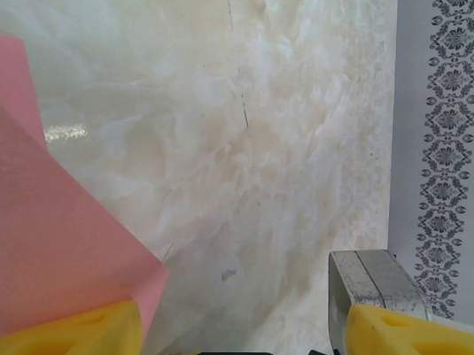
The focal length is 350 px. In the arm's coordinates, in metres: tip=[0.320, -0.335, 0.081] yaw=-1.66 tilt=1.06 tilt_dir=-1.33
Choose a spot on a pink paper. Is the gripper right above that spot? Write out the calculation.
Pink paper: pixel (50, 256)
Going straight down, the gripper lands at: (100, 272)
Offset right in the image ≈ -0.018 m
Offset up in the image ≈ 0.012 m
Image right, in the arm's axes = (cos(yaw), sin(yaw)) = (cos(-1.66), sin(-1.66)) = (-0.089, -0.996)
Image up, in the arm's axes = (-sin(yaw), cos(yaw)) = (0.996, -0.089)
Move = offset right × image right + offset up × image up = -0.018 × (-0.089, -0.996) + 0.012 × (0.996, -0.089) = (0.014, 0.017) m
Goal = tip + move = (0.320, -0.335) + (0.014, 0.017) = (0.334, -0.318) m
Distance to move = √(0.014² + 0.017²) = 0.022 m
Lined up (within 0.02 m)? 0.022 ≥ 0.02, so no
